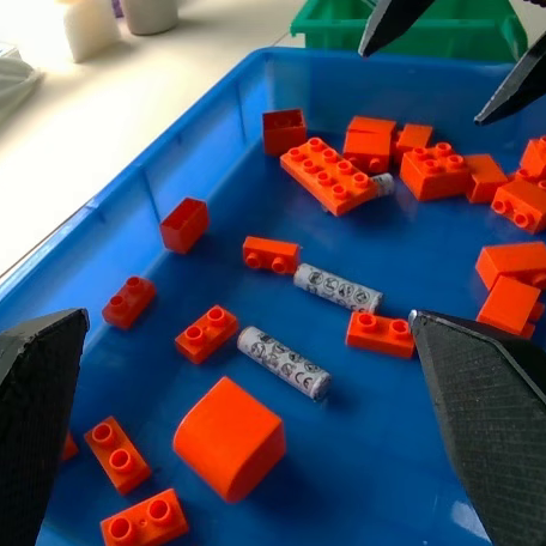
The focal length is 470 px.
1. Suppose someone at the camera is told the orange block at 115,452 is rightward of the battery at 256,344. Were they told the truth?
no
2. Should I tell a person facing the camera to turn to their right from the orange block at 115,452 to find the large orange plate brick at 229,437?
no
